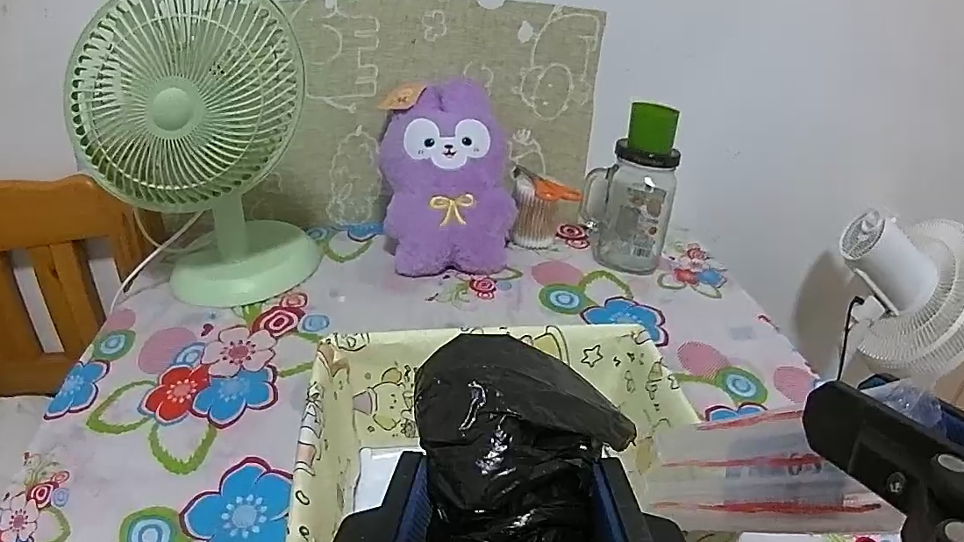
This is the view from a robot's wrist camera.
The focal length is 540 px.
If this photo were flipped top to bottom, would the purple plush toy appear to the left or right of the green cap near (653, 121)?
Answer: left
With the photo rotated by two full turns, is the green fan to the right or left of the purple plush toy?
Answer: left
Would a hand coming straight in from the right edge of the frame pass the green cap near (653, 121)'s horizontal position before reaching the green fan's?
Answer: yes
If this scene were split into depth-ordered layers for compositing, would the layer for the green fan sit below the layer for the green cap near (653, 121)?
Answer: no
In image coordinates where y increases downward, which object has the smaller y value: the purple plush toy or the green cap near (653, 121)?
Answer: the green cap
